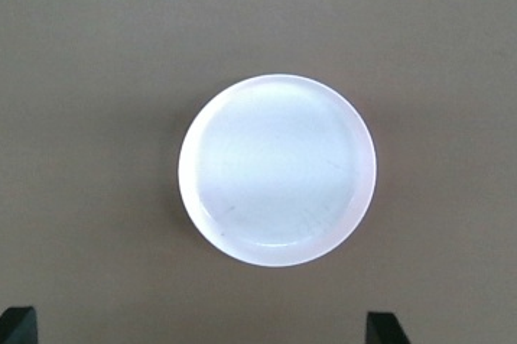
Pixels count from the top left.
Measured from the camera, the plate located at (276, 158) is 53.2 cm away.
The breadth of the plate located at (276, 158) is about 18.4 cm.
